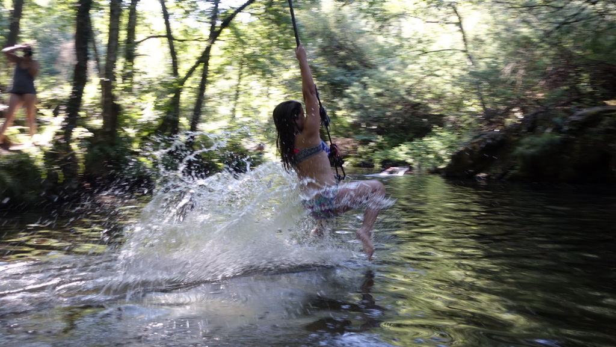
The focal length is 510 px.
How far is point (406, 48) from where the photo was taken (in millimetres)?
19703

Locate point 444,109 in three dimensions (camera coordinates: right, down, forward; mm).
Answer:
(5207, -2426, 19562)

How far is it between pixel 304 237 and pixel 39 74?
38.4 ft

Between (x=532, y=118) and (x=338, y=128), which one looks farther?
(x=338, y=128)

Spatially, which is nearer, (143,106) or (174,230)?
(174,230)

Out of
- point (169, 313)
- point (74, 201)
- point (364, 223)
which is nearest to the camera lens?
point (169, 313)

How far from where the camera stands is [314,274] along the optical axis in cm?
434

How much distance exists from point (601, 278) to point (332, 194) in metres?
2.25

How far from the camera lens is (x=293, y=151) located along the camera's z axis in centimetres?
475

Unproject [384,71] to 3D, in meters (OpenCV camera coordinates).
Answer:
(2.90, -3.85, 19.45)

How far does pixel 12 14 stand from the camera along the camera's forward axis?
11594 mm

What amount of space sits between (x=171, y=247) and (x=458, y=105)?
627 inches

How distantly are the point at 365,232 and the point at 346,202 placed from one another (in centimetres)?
33

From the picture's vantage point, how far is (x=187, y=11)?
484 inches

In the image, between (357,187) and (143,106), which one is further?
(143,106)

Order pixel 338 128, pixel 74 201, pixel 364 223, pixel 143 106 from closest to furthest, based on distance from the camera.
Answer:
1. pixel 364 223
2. pixel 74 201
3. pixel 143 106
4. pixel 338 128

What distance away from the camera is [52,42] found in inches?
693

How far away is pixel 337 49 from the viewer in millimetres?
19031

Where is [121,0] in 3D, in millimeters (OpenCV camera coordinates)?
(-3850, -3583, 10633)

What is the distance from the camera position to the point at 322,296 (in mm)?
3680

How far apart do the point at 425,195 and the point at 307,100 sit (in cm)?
563

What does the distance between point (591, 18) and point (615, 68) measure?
1461mm

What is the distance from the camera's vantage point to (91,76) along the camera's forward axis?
13719mm
